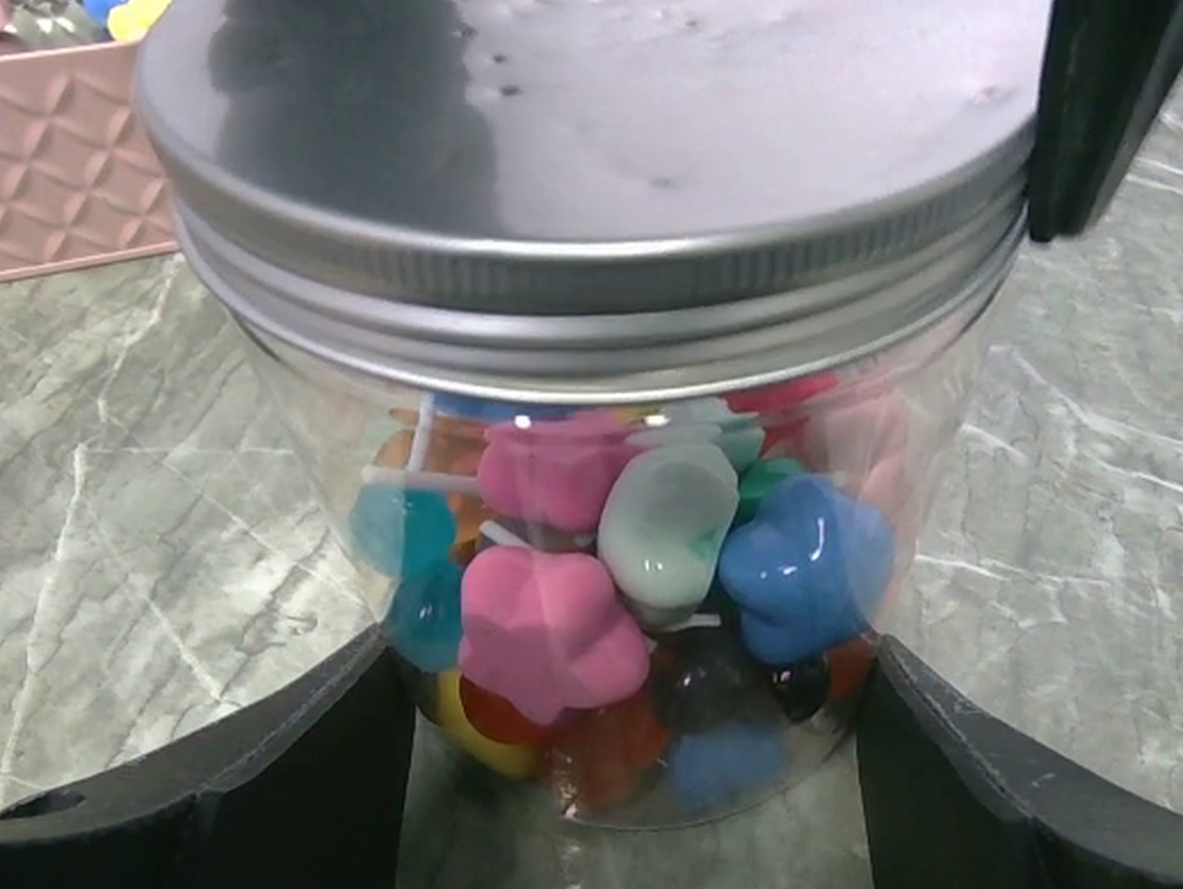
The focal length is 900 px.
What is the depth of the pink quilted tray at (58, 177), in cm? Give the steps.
Actual span ≈ 5.3 cm
Edge pixels: (52, 50), (65, 269)
Span in pixels = sqrt((65 - 52)^2 + (269 - 50)^2) = 219 px
Distance from the camera = focal length * actual span / span in pixels = 900 * 5.3 / 219 = 21.8 cm
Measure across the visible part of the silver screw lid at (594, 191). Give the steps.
Actual span ≈ 6.5 cm
Edge pixels: (176, 191), (1021, 191)
Span in pixels = 1021 - 176 = 845 px
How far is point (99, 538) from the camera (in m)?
0.171
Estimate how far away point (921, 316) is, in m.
0.071
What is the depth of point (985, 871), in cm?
8.8
